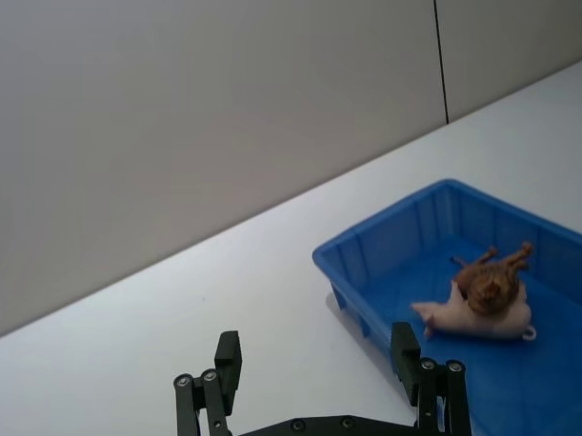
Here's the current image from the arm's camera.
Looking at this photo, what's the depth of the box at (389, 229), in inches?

15

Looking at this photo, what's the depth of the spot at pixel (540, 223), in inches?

12

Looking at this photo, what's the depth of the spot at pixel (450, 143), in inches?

24

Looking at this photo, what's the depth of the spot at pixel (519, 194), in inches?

18

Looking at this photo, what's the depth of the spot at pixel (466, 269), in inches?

13

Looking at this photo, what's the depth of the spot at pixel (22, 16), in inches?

16

